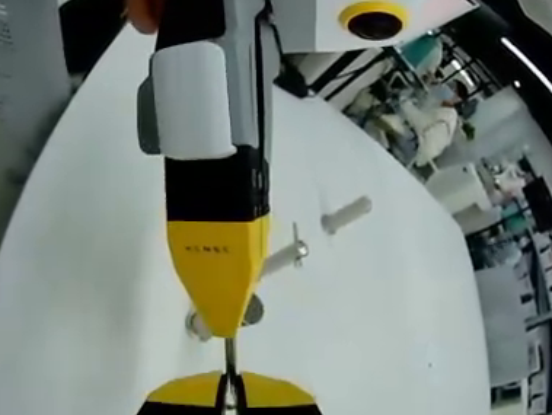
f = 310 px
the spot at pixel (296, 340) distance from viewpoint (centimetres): 26.9
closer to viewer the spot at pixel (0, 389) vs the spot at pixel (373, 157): spot at pixel (0, 389)
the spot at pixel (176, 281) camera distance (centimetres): 21.8
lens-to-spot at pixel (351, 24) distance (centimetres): 10.4
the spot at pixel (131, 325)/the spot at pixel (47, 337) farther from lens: spot at pixel (131, 325)
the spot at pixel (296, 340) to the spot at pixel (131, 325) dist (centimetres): 15.4
